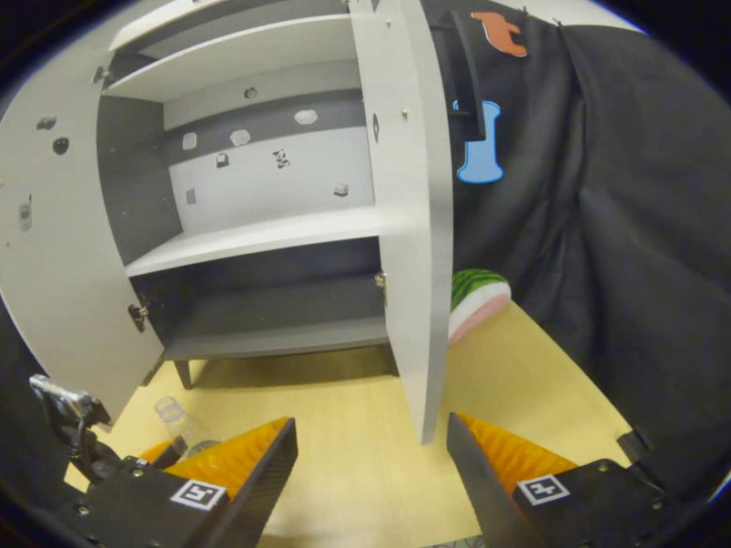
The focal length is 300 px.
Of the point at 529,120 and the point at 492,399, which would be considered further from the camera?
the point at 529,120

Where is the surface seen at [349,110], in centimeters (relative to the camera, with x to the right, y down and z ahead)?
(-3.6, -40.8, 54.2)

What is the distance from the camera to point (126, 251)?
39.0 cm

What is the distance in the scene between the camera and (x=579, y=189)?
25.76 inches

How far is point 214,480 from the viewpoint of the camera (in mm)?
69

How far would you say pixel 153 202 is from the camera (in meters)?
0.477

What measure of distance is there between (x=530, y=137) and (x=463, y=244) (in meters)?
0.402

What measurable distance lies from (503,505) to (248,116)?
2.415 ft

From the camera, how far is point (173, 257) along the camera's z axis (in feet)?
1.326

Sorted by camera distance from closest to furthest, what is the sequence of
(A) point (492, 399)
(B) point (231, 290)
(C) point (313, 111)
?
(A) point (492, 399)
(C) point (313, 111)
(B) point (231, 290)

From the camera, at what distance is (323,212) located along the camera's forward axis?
0.579 metres

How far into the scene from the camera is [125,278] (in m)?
0.374

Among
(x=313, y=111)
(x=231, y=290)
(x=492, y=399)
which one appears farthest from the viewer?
(x=231, y=290)

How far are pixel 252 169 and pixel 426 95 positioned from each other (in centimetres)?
54.5

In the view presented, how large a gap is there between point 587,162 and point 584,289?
0.456 metres

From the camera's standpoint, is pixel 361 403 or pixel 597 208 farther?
pixel 597 208

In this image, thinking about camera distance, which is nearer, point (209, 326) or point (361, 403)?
point (361, 403)

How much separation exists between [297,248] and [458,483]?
2.011 ft

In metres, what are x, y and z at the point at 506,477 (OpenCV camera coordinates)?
(0.051, 0.081, 0.070)

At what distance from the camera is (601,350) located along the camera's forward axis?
695 millimetres

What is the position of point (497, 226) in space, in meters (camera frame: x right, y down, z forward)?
(0.350, -0.151, 0.712)

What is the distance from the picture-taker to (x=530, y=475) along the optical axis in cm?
6.7

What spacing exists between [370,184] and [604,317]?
0.824m
